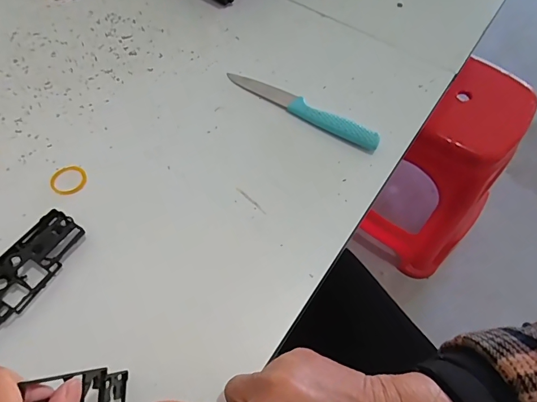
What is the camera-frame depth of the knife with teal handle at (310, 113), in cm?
42.9
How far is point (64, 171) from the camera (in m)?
0.376
